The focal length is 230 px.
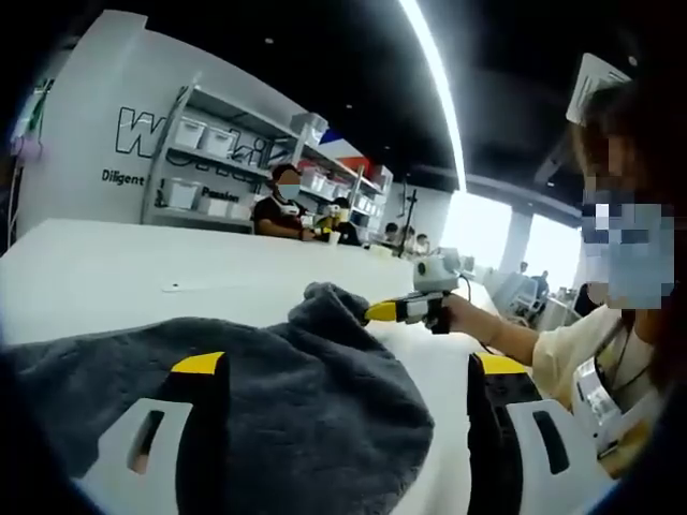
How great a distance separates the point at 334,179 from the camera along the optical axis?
4237 mm

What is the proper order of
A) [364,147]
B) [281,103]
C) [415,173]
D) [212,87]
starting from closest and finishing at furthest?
[212,87] → [281,103] → [364,147] → [415,173]

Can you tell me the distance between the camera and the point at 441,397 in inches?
8.79

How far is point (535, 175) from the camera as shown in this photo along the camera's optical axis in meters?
3.196

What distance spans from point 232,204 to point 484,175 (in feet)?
16.873

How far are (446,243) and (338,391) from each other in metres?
6.237

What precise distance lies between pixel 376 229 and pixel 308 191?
2.713 m

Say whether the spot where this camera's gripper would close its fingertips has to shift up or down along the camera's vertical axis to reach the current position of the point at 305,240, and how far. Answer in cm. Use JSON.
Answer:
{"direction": "up", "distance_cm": 15.4}

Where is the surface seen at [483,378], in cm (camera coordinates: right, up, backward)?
(5.8, -5.2, -7.4)

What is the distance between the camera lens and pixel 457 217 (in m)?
5.673

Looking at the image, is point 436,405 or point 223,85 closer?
point 436,405

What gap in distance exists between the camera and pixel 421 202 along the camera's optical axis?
20.340 feet

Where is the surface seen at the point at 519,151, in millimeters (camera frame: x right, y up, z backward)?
(2956, 1814, -2765)

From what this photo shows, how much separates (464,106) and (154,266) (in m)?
3.517

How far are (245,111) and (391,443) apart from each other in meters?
2.548

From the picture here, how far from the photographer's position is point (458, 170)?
4.054m

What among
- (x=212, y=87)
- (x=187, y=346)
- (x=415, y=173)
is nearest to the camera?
(x=187, y=346)

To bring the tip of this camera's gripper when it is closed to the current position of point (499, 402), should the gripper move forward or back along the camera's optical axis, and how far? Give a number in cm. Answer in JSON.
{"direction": "back", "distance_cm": 6.6}

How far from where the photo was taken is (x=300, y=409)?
165 millimetres

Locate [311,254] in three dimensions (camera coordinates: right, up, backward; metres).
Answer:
(-0.157, 0.010, -0.995)

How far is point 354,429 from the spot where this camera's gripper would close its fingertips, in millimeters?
100

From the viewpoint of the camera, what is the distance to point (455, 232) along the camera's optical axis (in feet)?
18.677

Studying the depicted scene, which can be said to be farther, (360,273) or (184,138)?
(184,138)

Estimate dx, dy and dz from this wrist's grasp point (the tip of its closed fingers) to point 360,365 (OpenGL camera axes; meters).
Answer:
(0.016, -0.062, -0.093)

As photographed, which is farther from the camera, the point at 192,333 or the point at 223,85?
the point at 223,85

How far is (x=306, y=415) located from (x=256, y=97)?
334.3 cm

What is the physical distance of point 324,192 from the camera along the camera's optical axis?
3327 mm
